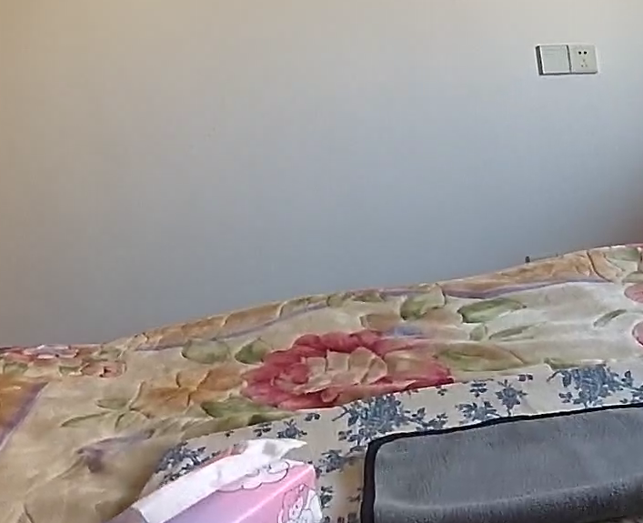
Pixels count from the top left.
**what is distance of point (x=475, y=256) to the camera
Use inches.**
Depth: 74 in.

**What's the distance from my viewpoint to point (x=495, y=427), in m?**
Approximately 0.58 m.

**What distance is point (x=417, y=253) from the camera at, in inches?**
74 in, roughly.

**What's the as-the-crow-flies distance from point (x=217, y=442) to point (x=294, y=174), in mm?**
My estimate is 1245 mm.

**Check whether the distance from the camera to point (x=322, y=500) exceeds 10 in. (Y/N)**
Y.

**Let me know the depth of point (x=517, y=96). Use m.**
It's roughly 1.79 m from the lens.

